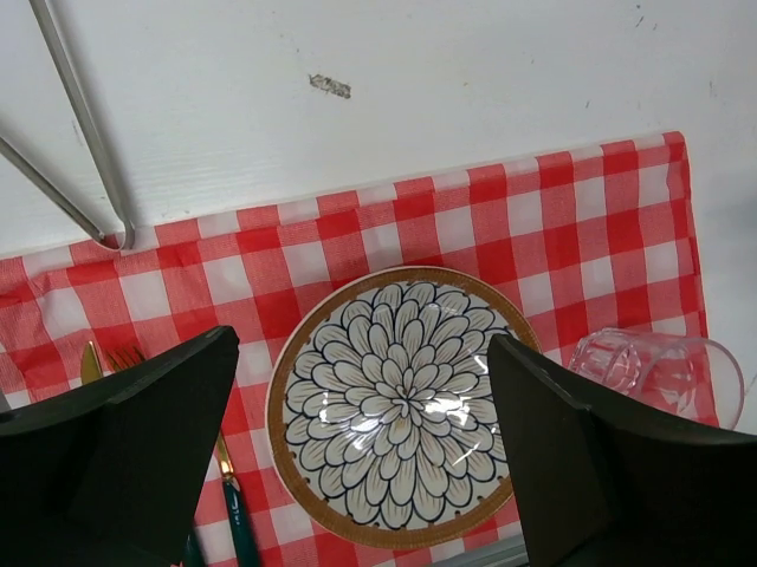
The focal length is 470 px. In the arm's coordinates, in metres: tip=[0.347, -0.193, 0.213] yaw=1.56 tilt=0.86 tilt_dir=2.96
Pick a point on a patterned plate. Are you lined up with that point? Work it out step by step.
Patterned plate: at (387, 442)
Going straight down, the gripper lands at: (323, 302)
Error right in the picture ~ 0.051 m
Error up in the picture ~ -0.109 m
Picture right, in the arm's axes = (cos(yaw), sin(yaw)) = (cos(1.56), sin(1.56)) = (0.011, 1.000)
Picture up, in the arm's axes = (-sin(yaw), cos(yaw)) = (-1.000, 0.011)
Move = error right * picture right + error up * picture up = 0.051 * (0.011, 1.000) + (-0.109) * (-1.000, 0.011) = (0.110, 0.050) m
Goal = tip + move = (0.347, -0.193) + (0.110, 0.050) = (0.457, -0.143) m
Distance to move = sqrt(0.110**2 + 0.050**2) = 0.121 m
Lined up (within 0.02 m)? 0.121 >= 0.02, so no
